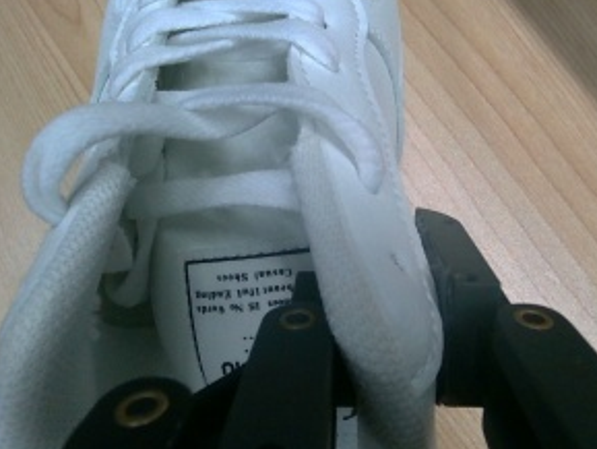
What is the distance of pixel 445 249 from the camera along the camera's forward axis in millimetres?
87

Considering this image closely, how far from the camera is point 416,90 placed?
17.4 cm

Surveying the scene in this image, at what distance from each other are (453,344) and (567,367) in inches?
0.79

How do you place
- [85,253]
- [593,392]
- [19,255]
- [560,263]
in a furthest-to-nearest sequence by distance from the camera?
1. [19,255]
2. [560,263]
3. [85,253]
4. [593,392]

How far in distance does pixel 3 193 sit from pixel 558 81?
8.89 inches

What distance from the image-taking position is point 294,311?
0.259 feet

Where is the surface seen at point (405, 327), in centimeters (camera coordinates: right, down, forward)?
(1.8, 1.7, 7.2)

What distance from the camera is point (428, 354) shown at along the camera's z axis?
0.072m

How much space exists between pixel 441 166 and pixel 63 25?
0.568 ft

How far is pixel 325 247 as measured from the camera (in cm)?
7.7

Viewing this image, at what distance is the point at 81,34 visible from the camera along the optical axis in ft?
0.667

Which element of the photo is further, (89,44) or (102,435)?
(89,44)

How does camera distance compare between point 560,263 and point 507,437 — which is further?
point 560,263

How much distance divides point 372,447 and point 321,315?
0.90 inches

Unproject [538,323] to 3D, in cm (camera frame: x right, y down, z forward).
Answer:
(4.0, 1.6, 7.0)

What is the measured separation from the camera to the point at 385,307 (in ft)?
0.234

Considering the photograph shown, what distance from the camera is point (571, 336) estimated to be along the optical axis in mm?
65

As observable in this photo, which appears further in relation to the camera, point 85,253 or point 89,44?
point 89,44

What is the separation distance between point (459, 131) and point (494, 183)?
2.4cm

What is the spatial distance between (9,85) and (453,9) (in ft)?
0.623

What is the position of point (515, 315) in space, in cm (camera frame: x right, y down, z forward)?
(3.6, 1.5, 7.1)

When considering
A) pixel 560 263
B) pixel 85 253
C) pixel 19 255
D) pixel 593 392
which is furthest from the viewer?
pixel 19 255

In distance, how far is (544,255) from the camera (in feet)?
0.502
